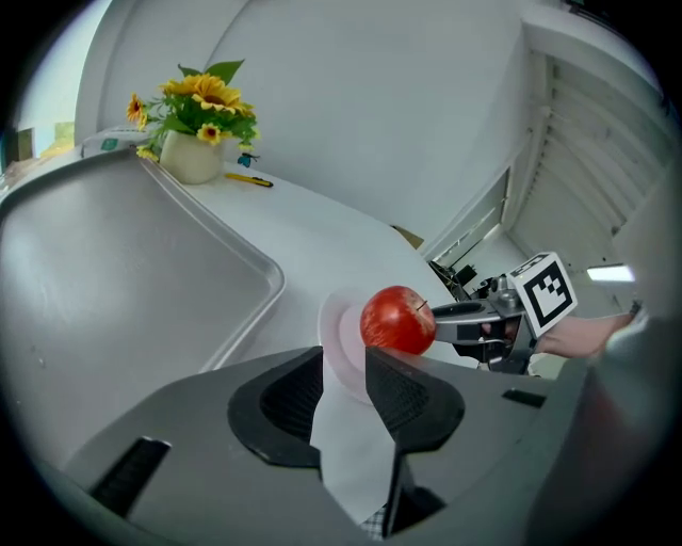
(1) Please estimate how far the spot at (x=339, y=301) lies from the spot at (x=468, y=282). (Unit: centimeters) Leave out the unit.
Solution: 532.0
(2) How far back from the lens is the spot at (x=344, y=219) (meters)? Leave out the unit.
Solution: 0.424
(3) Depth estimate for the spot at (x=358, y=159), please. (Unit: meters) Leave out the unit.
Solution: 0.546
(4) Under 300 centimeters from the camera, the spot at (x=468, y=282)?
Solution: No.
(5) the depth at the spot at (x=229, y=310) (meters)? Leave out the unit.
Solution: 0.112
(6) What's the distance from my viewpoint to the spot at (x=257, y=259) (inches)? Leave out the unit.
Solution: 5.7
